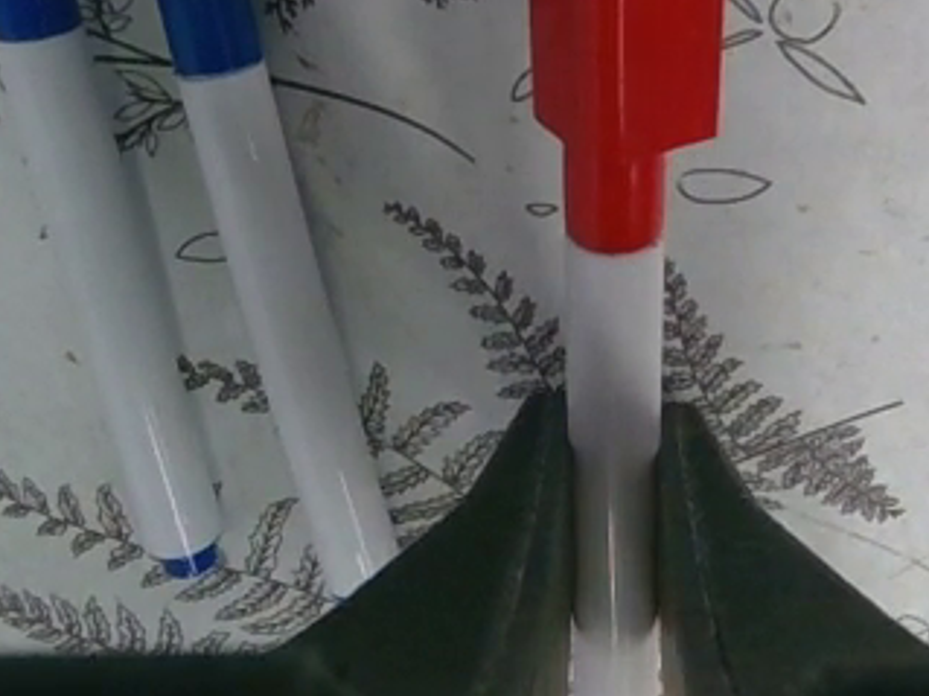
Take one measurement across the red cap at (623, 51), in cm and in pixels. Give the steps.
Physical size ≈ 1.5 cm
Edges: (535, 48), (718, 55)
Apparent size = √((718 - 535)² + (55 - 48)²) = 183 px
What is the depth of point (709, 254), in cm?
14.1
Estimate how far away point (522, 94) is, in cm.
13.4
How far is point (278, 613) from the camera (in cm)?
17.0
